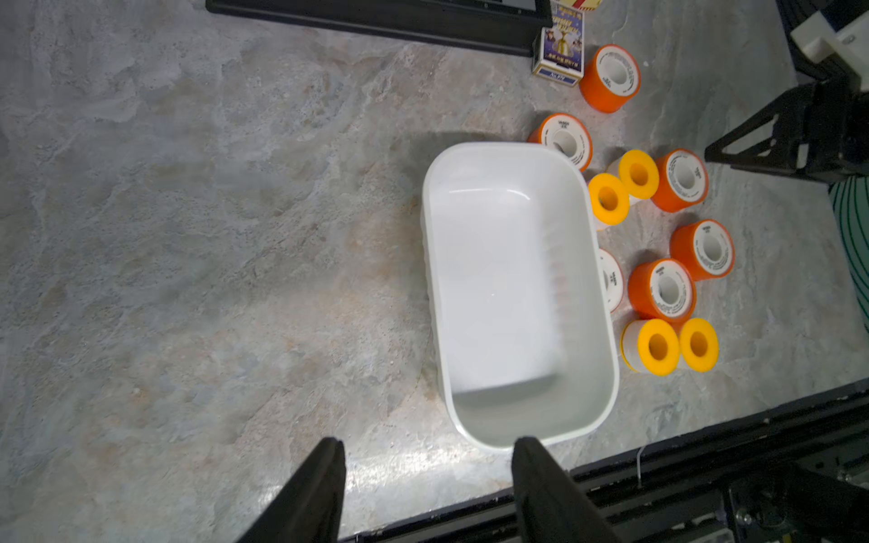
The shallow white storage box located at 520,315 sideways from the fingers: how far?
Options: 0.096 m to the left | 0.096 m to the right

0.096 m to the right

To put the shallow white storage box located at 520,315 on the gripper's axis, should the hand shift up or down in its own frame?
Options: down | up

down

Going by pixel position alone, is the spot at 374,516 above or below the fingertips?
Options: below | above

below

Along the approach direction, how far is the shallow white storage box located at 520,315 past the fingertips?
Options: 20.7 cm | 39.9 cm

20.7 cm

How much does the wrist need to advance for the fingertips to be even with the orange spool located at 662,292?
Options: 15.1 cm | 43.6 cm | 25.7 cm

25.7 cm

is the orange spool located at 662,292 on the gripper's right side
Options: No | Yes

Yes

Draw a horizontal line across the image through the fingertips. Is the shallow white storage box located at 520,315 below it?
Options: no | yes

no

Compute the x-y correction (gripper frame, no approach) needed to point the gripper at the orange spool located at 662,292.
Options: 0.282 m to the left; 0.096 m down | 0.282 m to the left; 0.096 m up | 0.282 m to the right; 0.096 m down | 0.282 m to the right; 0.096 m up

0.282 m to the right; 0.096 m down

